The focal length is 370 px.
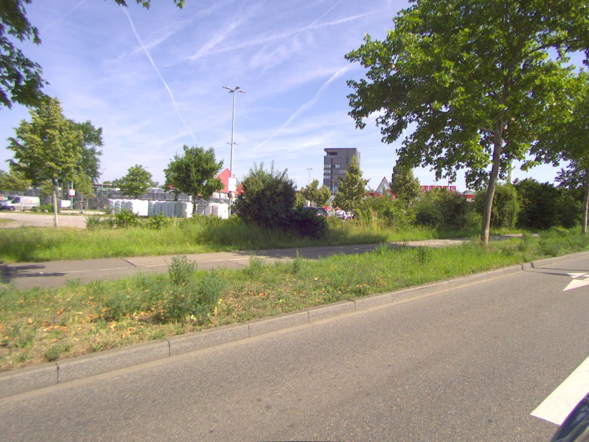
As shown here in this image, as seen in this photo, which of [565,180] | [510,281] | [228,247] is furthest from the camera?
[565,180]

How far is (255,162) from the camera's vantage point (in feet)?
58.2

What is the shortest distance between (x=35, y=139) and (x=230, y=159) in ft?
65.7

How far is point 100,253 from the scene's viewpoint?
35.6ft

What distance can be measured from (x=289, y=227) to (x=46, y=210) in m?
35.8

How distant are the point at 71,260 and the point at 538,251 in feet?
49.4

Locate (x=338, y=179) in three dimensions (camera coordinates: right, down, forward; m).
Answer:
(3.76, -3.41, 30.95)

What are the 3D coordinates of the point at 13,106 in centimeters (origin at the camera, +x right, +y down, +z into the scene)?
(-567, -223, 745)

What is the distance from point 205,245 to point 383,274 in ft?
24.9

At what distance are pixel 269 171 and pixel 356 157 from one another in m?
15.6

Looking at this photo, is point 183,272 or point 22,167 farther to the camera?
point 22,167

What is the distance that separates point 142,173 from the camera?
58606mm

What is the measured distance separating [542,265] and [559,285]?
13.4ft

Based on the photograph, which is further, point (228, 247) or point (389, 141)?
point (389, 141)

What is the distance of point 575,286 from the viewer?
7.78 meters

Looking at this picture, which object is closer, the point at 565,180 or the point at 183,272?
the point at 183,272

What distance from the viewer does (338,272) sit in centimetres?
686

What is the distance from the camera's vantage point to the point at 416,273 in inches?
311

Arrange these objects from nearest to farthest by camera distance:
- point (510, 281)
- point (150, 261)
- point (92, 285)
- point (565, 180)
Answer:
point (92, 285) → point (510, 281) → point (150, 261) → point (565, 180)

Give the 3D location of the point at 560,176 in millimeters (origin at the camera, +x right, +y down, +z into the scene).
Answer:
(26419, -4220, 35685)

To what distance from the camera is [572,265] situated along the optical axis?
37.4ft

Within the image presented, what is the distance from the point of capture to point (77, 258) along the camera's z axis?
34.1 ft

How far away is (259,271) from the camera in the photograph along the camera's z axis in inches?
338
